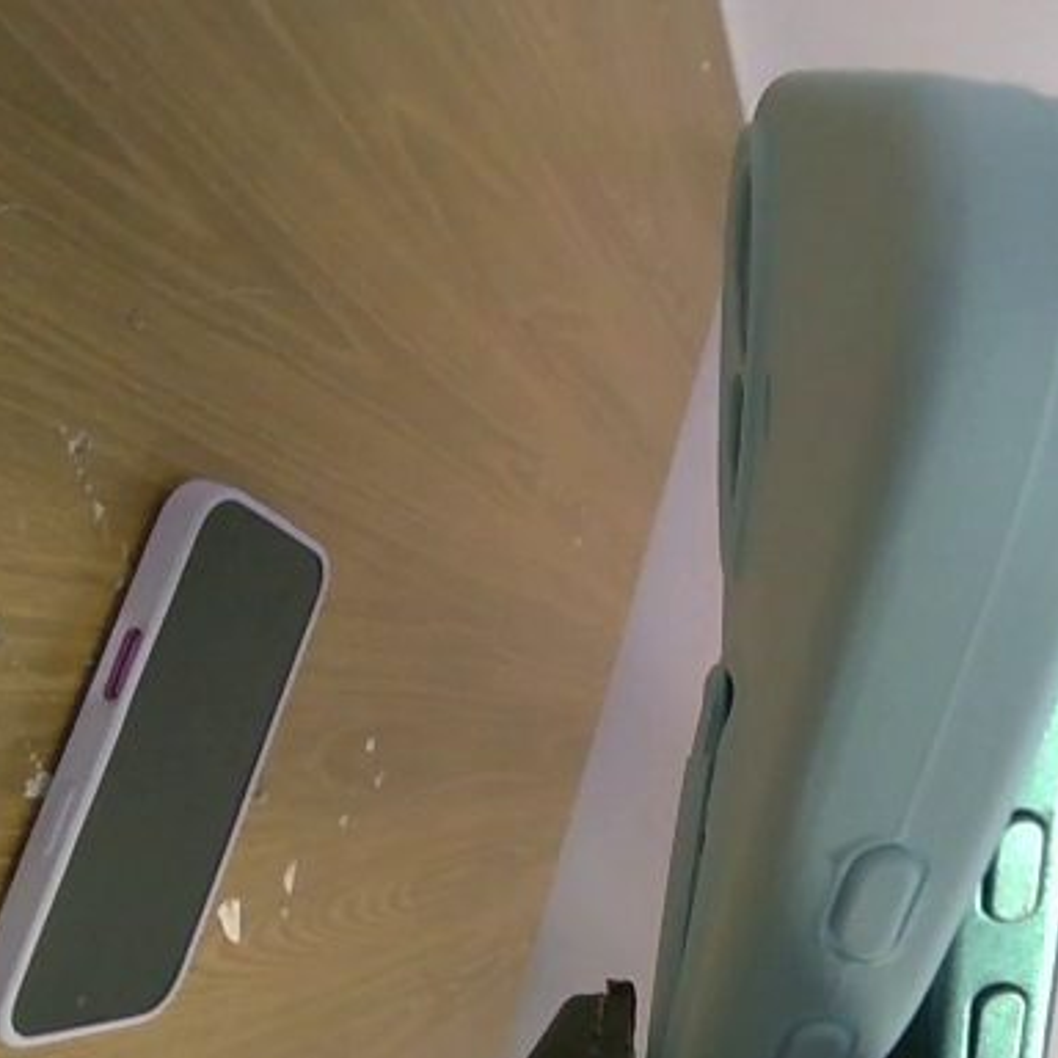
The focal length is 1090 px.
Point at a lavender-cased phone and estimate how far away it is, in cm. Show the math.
Location: (155, 759)
Edges: (52, 1042), (265, 507)
Size in pixels = sqrt((265 - 52)^2 + (1042 - 507)^2) = 576 px
True size: about 15.1 cm
Depth = focal length * true size / size in pixels = 1090 * 15.1 / 576 = 28.6 cm
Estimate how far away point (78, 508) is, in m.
0.252
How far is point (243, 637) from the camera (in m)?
0.308
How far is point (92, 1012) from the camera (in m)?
0.288
